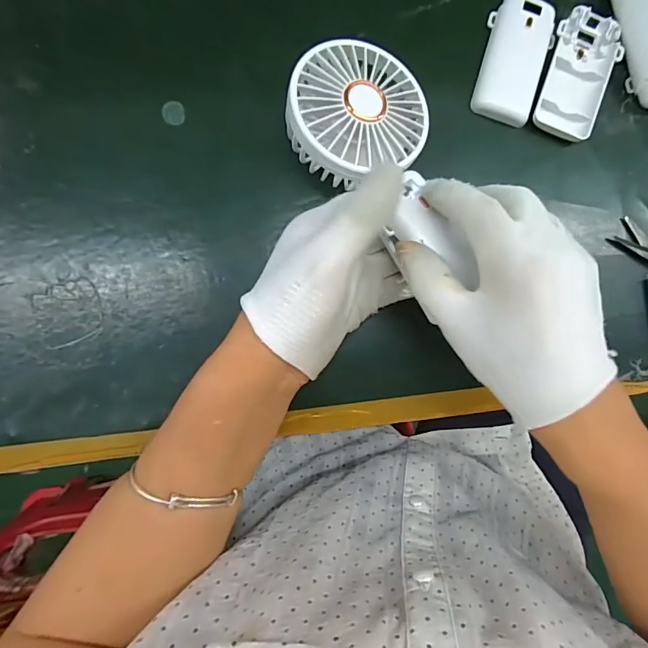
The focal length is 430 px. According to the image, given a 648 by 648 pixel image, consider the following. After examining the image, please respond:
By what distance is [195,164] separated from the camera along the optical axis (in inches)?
12.08

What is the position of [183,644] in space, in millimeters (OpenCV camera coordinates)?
(-66, 158, 237)

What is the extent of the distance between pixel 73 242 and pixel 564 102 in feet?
1.178

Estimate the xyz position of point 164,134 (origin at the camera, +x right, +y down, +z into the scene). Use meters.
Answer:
(-0.105, -0.132, 0.306)

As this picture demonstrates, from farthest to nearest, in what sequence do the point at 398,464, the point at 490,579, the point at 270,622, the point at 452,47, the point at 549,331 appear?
1. the point at 398,464
2. the point at 452,47
3. the point at 490,579
4. the point at 270,622
5. the point at 549,331

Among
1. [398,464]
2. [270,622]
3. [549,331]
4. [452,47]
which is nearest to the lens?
[549,331]

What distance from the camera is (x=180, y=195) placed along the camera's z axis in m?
0.308

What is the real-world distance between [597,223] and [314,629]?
0.321 meters

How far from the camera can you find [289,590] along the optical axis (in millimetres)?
243

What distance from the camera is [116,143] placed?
1.002 feet

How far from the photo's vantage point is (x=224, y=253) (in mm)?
309

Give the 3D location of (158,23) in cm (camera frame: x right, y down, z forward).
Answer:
(-11.1, -21.0, 30.4)

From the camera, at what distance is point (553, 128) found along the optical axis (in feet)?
0.947

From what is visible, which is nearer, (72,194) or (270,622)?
(270,622)

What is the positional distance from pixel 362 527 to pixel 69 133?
33.4 centimetres

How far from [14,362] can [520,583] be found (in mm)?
339

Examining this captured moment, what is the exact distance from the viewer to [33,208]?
0.306 metres

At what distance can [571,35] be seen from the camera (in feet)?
0.941

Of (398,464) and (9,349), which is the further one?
(398,464)

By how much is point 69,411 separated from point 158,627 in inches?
5.64

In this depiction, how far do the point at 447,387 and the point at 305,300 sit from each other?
13.8 centimetres

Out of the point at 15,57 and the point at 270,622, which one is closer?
the point at 270,622

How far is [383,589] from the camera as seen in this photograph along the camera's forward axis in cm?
25.6
